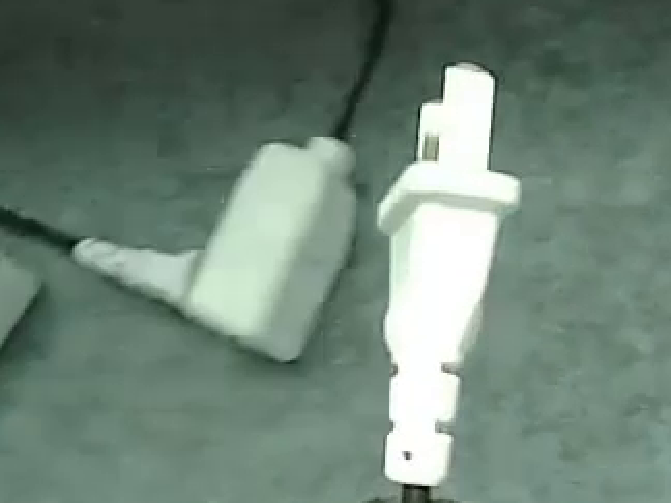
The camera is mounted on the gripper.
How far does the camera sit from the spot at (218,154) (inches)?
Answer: 10.5 inches
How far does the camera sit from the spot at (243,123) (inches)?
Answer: 10.6 inches
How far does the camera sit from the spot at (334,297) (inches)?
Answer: 9.9 inches
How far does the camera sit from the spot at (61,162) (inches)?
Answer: 10.9 inches
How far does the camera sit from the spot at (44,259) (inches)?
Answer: 10.6 inches
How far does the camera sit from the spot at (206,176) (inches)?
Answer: 10.5 inches
